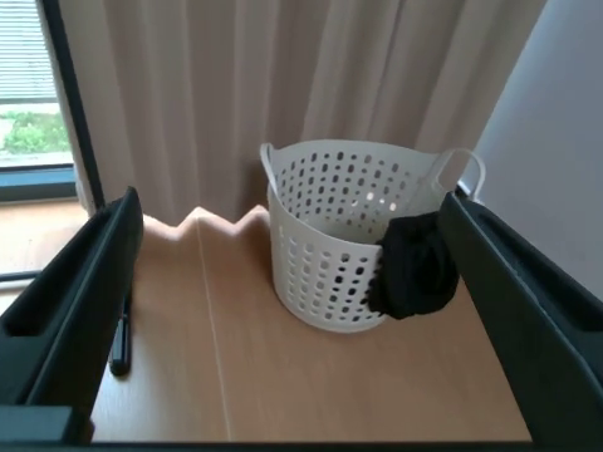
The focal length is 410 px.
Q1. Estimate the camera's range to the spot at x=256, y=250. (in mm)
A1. 1344 mm.

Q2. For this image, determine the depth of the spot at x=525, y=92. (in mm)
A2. 1142 mm.

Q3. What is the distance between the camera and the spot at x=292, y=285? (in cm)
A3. 92.8 cm.

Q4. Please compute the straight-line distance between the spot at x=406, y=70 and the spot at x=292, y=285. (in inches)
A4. 26.1 in.

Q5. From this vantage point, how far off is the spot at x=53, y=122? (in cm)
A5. 116.3 cm.

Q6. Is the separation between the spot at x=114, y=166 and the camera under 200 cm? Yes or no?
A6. Yes.

